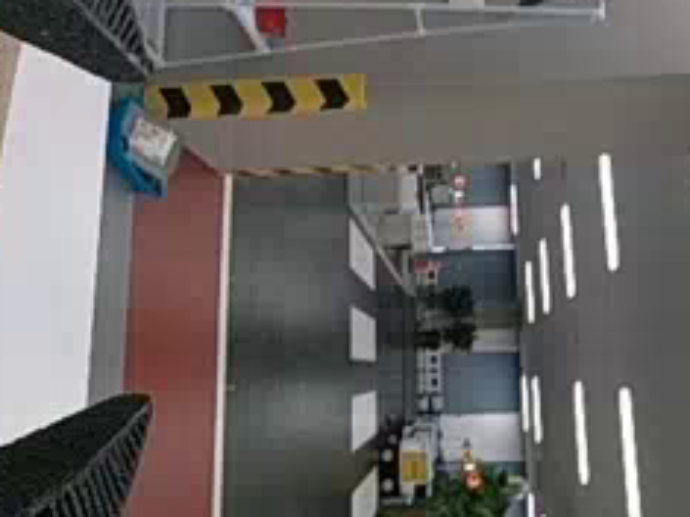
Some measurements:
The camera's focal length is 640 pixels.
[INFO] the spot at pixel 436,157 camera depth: 109.5 in
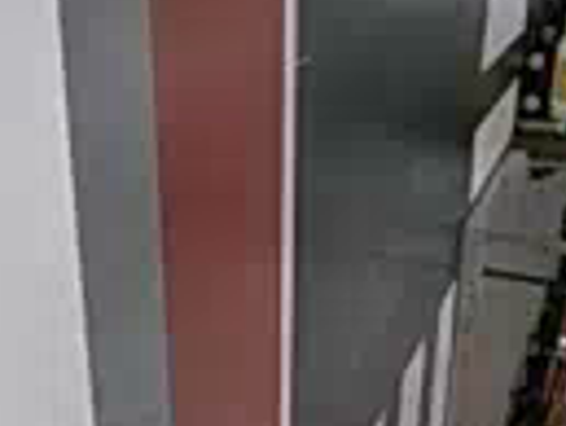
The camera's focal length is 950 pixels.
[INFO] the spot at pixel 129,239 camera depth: 85.7 in
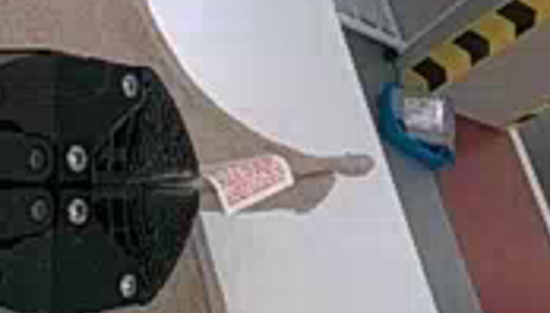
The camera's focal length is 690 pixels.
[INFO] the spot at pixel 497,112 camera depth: 109.8 in
